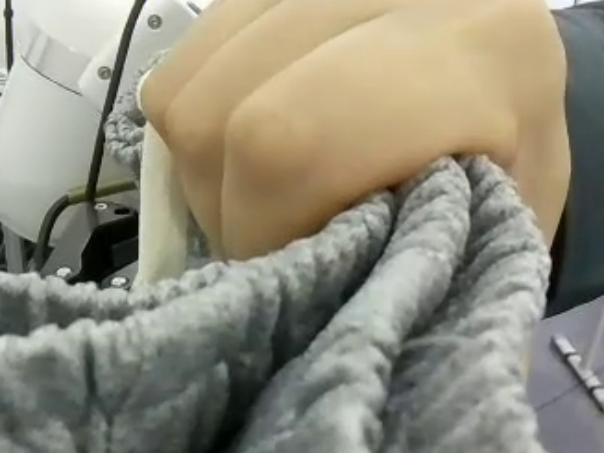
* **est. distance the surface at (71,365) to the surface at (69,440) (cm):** 1
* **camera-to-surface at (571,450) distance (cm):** 201
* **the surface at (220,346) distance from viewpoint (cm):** 7
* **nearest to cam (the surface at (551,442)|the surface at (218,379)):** surface at (218,379)
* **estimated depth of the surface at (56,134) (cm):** 33
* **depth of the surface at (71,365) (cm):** 7
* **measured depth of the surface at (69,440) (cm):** 7
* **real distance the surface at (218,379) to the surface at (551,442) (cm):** 226
